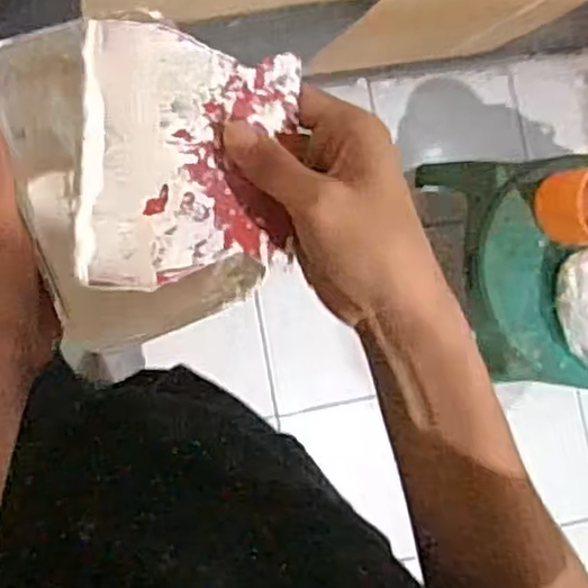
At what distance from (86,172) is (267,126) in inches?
3.58

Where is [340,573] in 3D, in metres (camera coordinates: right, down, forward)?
(0.019, 0.143, 0.440)

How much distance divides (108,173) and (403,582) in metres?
0.257

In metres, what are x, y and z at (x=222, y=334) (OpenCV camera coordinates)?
(-0.140, 0.067, 1.434)

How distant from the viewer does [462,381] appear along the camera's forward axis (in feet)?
1.253

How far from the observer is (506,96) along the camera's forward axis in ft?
4.906

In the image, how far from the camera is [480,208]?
1309 mm

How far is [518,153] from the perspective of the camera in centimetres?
154.1

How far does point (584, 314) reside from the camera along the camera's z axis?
125.1 cm

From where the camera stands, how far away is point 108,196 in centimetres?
34.8

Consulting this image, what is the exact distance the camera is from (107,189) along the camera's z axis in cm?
34.7

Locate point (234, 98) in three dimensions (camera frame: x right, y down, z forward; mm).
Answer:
(-29, -95, 361)

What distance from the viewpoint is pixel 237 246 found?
371mm

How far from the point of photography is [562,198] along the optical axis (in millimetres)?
1242
